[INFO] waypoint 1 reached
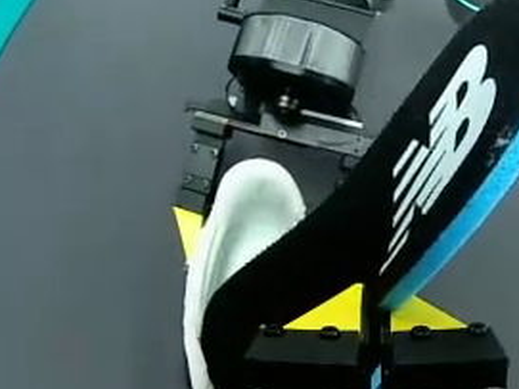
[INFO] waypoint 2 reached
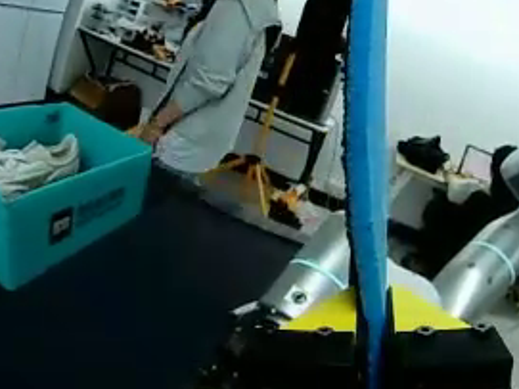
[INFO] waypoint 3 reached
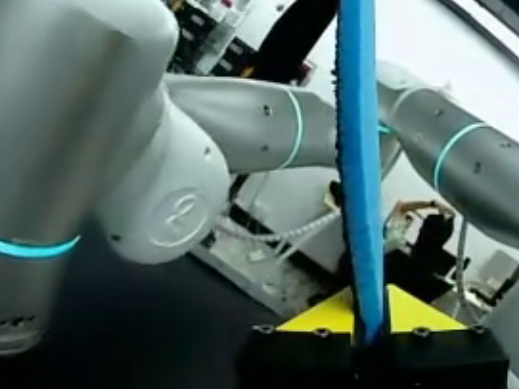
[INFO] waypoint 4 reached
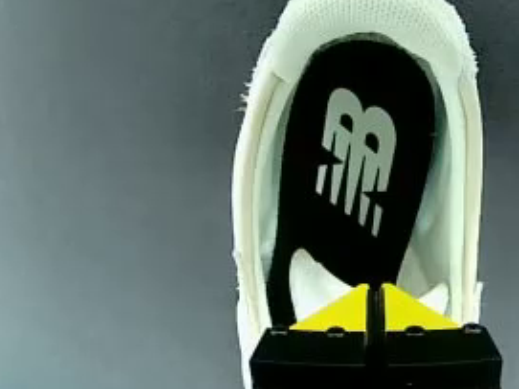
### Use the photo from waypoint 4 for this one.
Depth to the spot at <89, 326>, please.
Its depth is about 290 millimeters.

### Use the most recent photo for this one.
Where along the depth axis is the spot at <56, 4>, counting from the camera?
About 225 millimeters.

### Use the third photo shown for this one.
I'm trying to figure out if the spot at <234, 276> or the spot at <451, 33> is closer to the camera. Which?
It looks like the spot at <234, 276> is nearer.

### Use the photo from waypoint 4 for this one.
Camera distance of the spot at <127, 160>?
I'd say 236 millimeters.

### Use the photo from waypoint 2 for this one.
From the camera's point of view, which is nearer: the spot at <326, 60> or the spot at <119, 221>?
The spot at <119, 221> is nearer the lens.

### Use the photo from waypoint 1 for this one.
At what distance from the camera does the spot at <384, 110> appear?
The spot at <384, 110> sits about 379 millimeters away.

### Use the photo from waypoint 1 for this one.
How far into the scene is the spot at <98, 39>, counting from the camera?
I'd estimate 425 millimeters.

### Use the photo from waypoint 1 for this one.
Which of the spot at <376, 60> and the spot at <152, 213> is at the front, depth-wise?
Going with the spot at <152, 213>.

